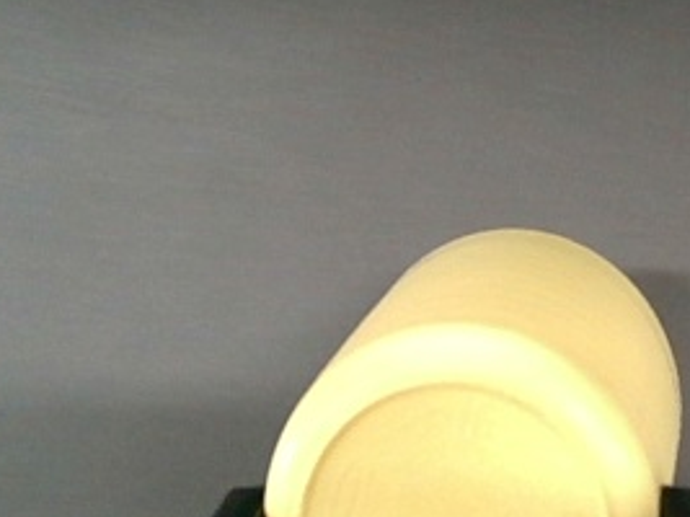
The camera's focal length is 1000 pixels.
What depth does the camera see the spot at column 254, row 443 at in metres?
0.285 m
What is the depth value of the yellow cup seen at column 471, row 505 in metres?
0.142 m
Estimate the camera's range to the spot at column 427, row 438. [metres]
0.143 m
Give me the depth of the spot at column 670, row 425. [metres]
0.177 m
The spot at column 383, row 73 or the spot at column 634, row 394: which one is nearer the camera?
the spot at column 634, row 394
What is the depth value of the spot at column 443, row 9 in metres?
0.270 m
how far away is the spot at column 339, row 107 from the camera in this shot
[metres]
0.278 m
